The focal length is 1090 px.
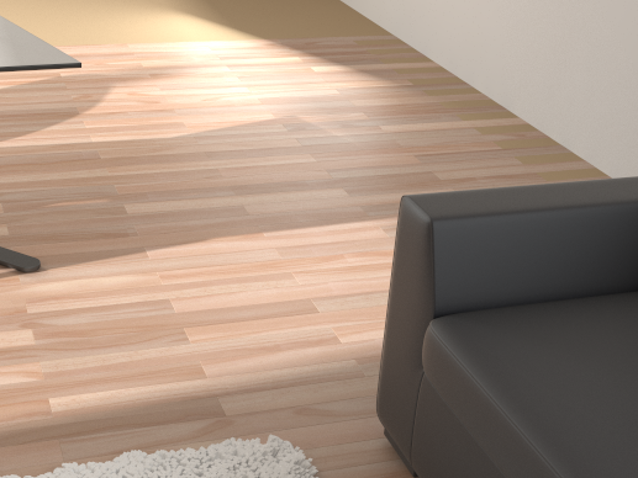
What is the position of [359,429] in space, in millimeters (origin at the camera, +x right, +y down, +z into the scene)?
(98, 467, 2738)

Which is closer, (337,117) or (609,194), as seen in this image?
(609,194)

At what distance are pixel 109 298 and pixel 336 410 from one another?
811mm

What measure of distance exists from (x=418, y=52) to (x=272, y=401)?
3.39 meters

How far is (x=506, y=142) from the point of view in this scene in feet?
15.3

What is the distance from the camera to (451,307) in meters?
2.37

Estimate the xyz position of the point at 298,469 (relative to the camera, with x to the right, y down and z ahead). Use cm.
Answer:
(-5, 52, 253)

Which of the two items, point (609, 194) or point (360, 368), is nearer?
point (609, 194)

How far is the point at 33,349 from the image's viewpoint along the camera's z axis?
2.92 metres

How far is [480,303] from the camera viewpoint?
240cm

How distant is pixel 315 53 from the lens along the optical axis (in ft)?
18.6

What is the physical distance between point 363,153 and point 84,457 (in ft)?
7.20

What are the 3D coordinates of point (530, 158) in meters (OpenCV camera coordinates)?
(0.86, -0.34, 4.52)

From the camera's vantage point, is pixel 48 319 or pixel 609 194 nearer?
pixel 609 194

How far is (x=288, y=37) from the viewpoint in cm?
590

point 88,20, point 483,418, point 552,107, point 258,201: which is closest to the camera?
point 483,418

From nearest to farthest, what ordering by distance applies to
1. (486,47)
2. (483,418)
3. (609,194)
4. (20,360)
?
(483,418), (609,194), (20,360), (486,47)

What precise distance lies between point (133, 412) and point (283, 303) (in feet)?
2.29

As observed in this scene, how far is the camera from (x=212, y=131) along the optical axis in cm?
451

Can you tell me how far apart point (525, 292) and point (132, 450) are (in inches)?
37.9

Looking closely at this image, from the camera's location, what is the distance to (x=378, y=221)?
384cm

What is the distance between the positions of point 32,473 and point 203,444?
0.40 metres

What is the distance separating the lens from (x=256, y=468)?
252cm
